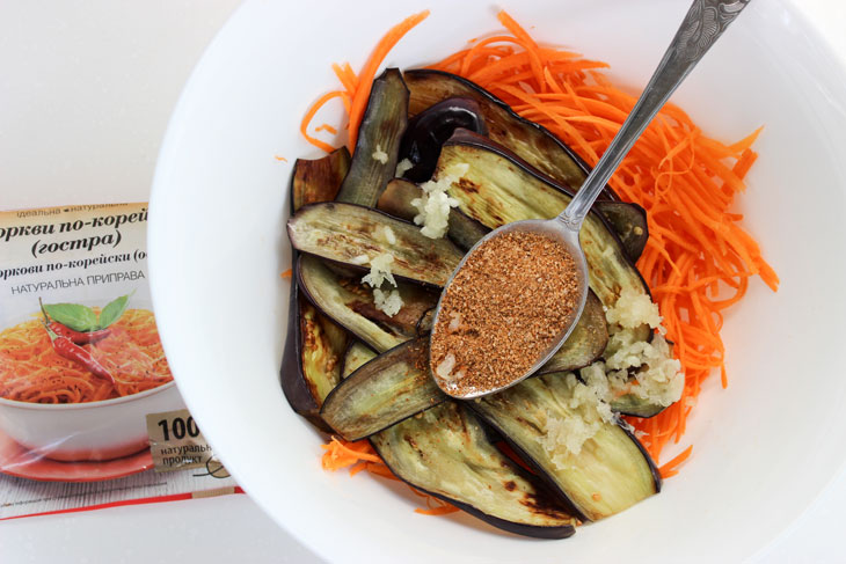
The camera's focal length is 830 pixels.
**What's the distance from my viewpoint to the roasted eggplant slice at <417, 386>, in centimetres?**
Approximately 29 centimetres.

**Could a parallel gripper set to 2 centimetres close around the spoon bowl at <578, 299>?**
No

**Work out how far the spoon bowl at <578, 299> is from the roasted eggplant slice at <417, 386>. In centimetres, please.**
Roughly 6 centimetres.

